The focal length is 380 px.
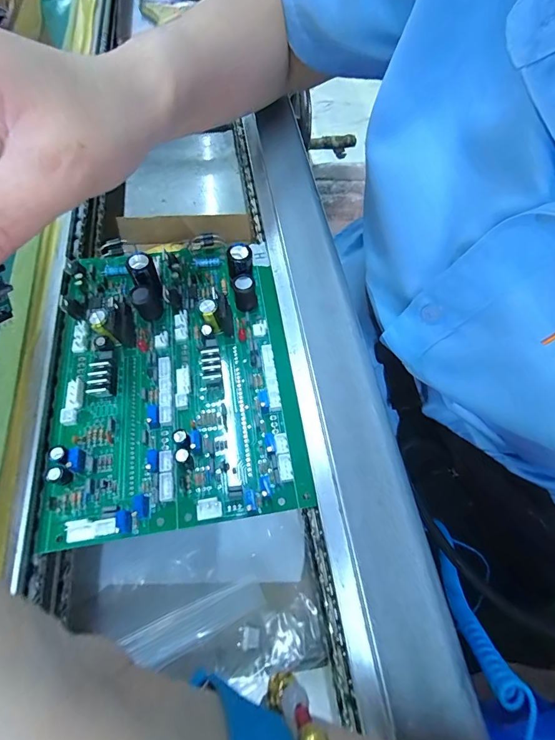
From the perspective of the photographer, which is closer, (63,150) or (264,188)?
(63,150)

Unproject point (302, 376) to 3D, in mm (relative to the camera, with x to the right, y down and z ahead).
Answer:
(15, 3, 224)

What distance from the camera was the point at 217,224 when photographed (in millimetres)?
386

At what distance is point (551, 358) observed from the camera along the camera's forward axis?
0.185 m

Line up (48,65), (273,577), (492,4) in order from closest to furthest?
(48,65) < (492,4) < (273,577)

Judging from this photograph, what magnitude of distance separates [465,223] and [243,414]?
158 mm

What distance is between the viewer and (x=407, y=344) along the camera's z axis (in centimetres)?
24.3

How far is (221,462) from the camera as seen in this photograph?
0.208 metres

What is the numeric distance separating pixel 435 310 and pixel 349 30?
0.184m

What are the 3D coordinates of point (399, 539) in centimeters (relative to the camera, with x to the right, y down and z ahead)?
(5.7, 7.8, 18.6)

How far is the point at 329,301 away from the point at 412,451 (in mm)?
161

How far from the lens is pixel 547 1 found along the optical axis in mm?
131

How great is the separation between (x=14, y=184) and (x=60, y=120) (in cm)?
2.6

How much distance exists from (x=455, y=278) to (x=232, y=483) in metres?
0.162

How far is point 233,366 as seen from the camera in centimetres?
23.2

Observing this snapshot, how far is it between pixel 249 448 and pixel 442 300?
0.137 metres

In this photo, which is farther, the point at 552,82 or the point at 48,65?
the point at 552,82

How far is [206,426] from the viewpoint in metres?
0.215

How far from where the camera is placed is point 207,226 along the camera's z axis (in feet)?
1.264

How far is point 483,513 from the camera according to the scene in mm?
339

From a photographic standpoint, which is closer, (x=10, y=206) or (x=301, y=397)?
(x=10, y=206)

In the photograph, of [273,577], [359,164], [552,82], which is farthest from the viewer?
[359,164]

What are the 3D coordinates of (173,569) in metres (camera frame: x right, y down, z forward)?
(-0.069, 0.131, 0.268)
